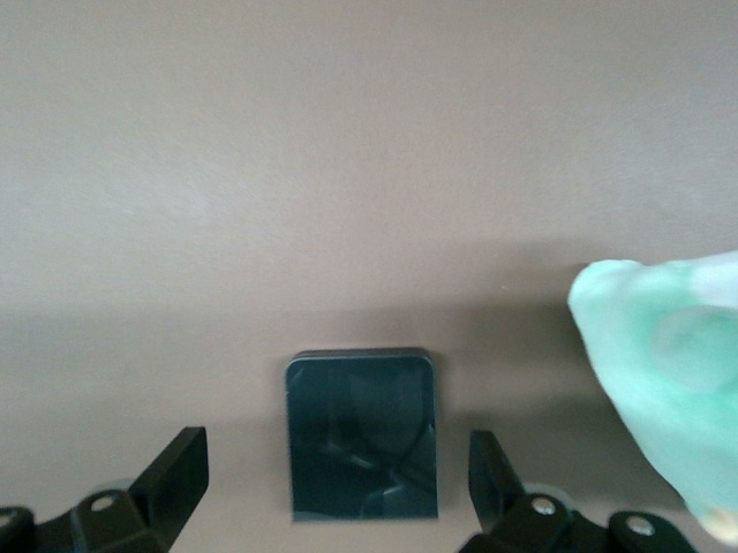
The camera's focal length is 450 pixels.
Prompt: How far is it from the black phone at <363, 432> over to the point at <98, 205>?
[1] 14.8 inches
[2] 21.7 inches
[3] 10.1 inches
[4] 6.9 inches
Response: 4

Prompt: Say which is more distant from the camera: the black phone at <363, 432> or the green plush toy at <668, 357>.
[1] the green plush toy
[2] the black phone
Response: 2

Prompt: the depth at the point at <609, 23>?
[1] 8.4 inches
[2] 4.0 inches
Response: 1

Prompt: Which sits in front relative to the camera, the point at <705, 350> or the point at <615, 426>?
[1] the point at <615, 426>
[2] the point at <705, 350>
Response: 2

Prompt: how much deeper in the frame is the point at <98, 205> than the point at <635, 431>
[1] 1.5 inches
[2] 0.7 inches
[3] 0.3 inches
Response: 1

Prompt: Range to the point at <75, 128>?
[1] 8.8 inches
[2] 18.7 inches
[3] 4.1 inches
Response: 1

Prompt: Find the depth of the point at <12, 177>.
[1] 4.3 inches
[2] 1.0 inches
[3] 8.9 inches
[4] 2.1 inches
Response: 3

